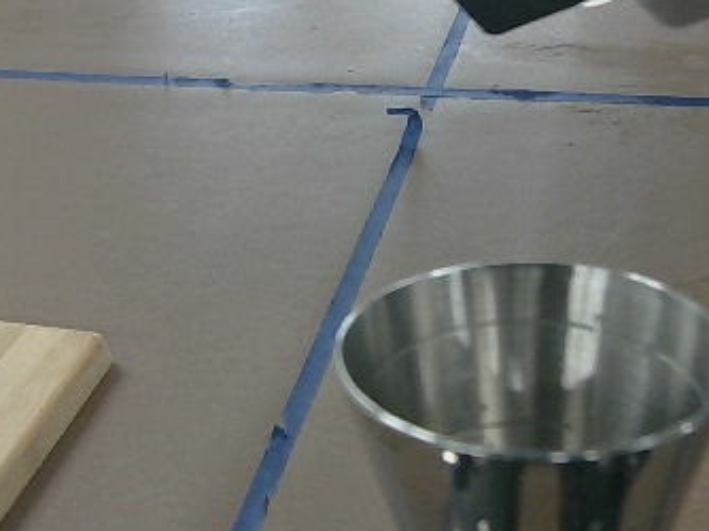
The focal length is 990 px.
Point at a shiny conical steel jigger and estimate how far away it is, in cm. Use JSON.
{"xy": [538, 402], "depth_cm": 20.9}
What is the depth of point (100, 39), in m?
0.694
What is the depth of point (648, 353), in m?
0.198
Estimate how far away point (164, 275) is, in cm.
46.9
